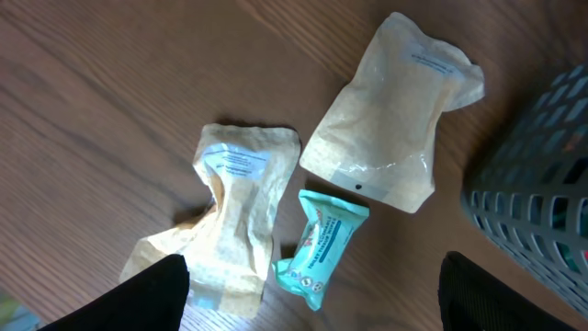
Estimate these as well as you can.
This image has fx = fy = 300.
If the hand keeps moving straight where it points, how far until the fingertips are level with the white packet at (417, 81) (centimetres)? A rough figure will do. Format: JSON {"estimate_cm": 26}
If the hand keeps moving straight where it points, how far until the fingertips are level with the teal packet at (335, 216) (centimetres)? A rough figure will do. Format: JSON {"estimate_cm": 20}
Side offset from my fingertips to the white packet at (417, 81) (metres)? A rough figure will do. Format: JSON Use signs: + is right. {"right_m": 0.13}
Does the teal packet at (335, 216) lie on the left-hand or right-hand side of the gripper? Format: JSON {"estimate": "right"}
